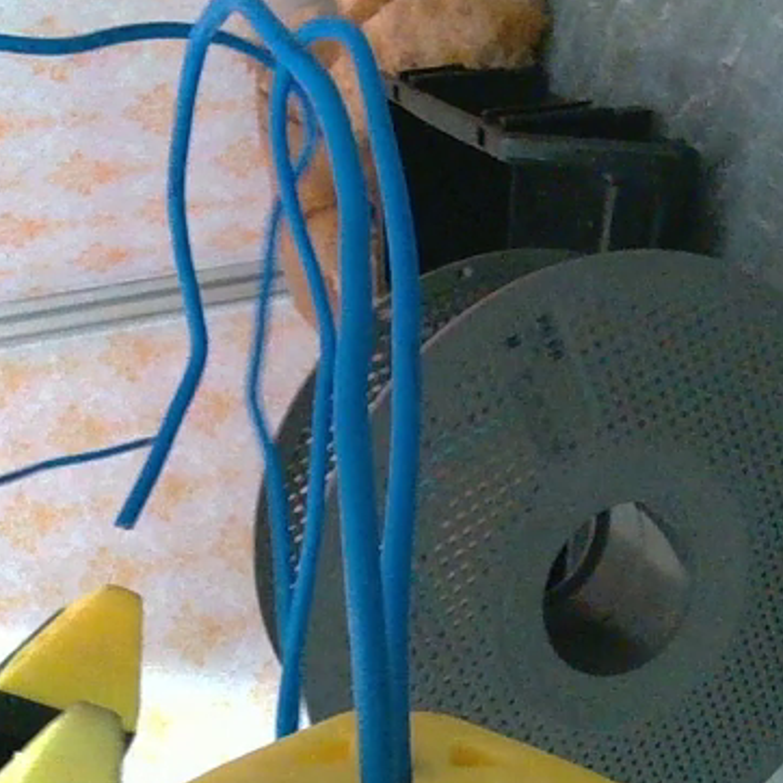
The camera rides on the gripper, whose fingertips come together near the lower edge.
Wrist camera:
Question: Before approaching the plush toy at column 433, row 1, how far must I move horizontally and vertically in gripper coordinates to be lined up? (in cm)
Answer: 1.0 centimeters right, 8.4 centimeters up

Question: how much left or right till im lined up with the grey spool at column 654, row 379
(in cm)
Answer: 6.9 centimeters right

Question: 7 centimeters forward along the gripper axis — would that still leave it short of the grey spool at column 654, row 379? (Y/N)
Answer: Y

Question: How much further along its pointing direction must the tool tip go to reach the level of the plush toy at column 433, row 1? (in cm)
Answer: 37.5 centimeters

